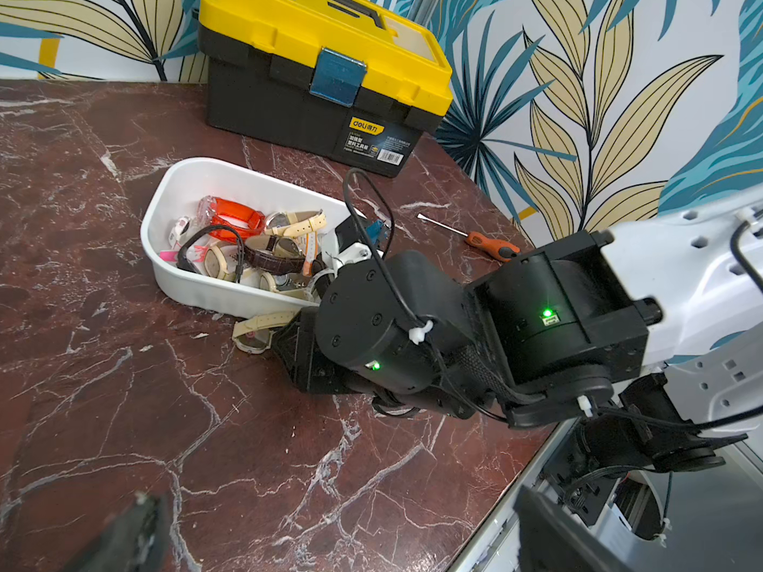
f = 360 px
the storage box seen at (203, 296) distance from lens - 35.0 cm.
forward reach from fingertips to the watch seen at (253, 339) - 26.5 cm.
sideways move to the storage box seen at (203, 296) - 13.1 cm to the left.
the watch seen at (253, 339) lateral side relative to the gripper - Left.
